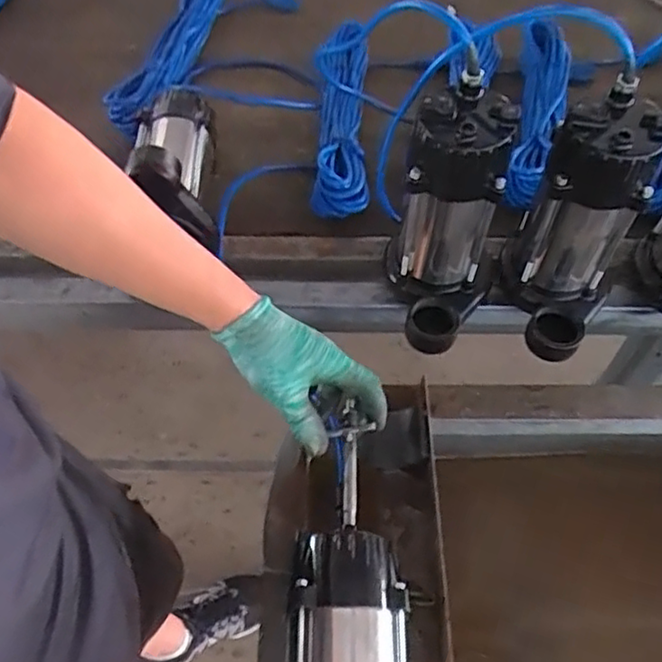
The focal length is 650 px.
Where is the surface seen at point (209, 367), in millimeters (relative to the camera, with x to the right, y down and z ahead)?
(-303, 91, 1620)

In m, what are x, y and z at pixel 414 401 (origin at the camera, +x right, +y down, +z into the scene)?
(0.085, 0.071, 0.656)

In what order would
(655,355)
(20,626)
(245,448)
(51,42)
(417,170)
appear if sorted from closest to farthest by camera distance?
(20,626)
(417,170)
(655,355)
(51,42)
(245,448)

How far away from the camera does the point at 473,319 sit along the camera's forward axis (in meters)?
0.781

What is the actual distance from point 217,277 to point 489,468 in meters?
0.402

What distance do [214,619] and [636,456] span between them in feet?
2.801

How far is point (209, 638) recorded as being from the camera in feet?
3.992

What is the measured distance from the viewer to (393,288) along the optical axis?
0.759m

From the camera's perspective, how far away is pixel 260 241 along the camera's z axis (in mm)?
803

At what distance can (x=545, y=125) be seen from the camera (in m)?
0.928

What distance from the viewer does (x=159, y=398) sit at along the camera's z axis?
1613mm

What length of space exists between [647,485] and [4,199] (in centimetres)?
69.8

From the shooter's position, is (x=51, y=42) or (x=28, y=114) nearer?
(x=28, y=114)

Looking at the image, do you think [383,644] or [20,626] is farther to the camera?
[383,644]

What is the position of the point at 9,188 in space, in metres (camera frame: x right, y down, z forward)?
(-0.228, -0.101, 0.461)

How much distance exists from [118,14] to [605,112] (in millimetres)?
933

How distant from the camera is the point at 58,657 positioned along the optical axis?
37.4 cm

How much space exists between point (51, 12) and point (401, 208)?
0.831 metres

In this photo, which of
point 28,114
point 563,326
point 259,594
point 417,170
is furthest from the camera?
point 259,594

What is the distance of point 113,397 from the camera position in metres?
1.639

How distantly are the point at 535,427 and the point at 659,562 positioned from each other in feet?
0.658

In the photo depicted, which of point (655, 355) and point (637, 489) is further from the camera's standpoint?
point (655, 355)

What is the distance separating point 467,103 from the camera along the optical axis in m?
0.597
